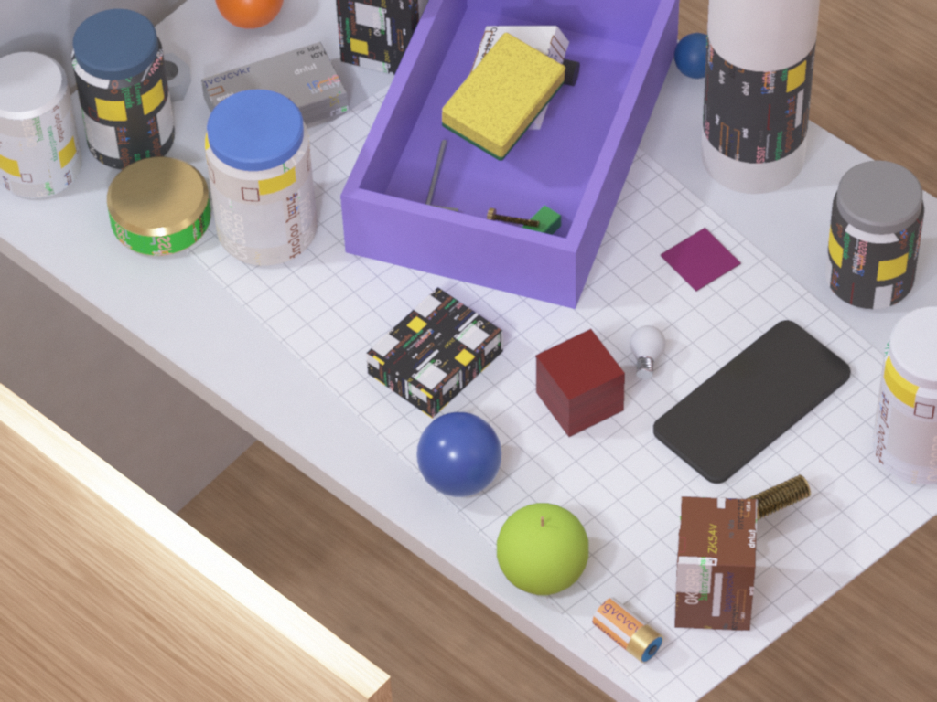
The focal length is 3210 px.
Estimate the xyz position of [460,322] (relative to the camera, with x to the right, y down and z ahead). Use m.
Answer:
(-0.006, -0.023, 2.580)

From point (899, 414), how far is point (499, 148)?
1.379 feet

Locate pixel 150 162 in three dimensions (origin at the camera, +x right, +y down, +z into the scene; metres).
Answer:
(-0.266, -0.158, 2.681)

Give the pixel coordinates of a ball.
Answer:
[458,454]

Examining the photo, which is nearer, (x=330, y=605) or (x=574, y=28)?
(x=574, y=28)

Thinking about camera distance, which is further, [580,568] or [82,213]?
[82,213]

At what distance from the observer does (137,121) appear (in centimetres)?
267.0

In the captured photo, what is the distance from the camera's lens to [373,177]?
2648mm

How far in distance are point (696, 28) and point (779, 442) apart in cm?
131.9

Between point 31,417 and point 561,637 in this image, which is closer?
point 31,417

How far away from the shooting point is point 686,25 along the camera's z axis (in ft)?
12.405

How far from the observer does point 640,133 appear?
2.719m

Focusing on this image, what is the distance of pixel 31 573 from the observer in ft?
7.247

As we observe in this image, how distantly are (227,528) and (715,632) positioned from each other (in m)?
1.036

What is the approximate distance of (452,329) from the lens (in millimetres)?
2575

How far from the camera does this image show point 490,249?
259.5cm

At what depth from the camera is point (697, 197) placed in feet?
8.829

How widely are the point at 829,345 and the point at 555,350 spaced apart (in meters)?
0.231
